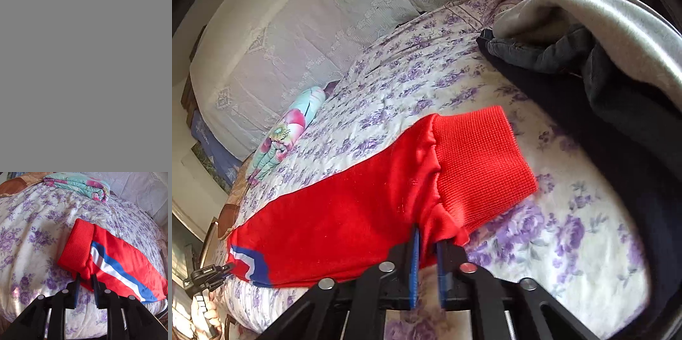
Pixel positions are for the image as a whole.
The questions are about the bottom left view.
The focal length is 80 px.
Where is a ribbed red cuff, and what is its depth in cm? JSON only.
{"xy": [78, 244], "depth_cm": 11.6}
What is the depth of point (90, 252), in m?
0.122
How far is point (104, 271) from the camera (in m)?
0.130
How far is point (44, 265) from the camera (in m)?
0.114
